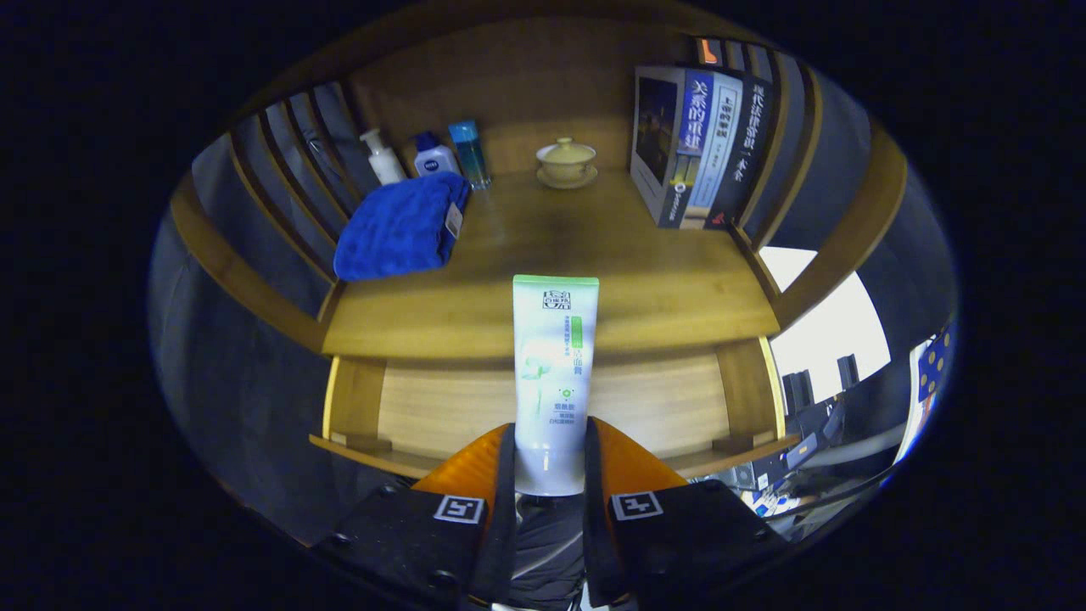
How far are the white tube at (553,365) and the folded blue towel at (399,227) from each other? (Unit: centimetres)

About 31.8 cm apart.

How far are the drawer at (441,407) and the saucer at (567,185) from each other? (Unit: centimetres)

About 42.9 cm apart.

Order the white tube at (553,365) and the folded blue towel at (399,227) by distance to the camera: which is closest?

It looks like the white tube is nearer.

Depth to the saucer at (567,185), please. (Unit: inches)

Roughly 15.2 in.

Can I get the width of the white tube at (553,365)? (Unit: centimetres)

My estimate is 3.3 cm.

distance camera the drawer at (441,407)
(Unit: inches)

14.4 in from the camera.

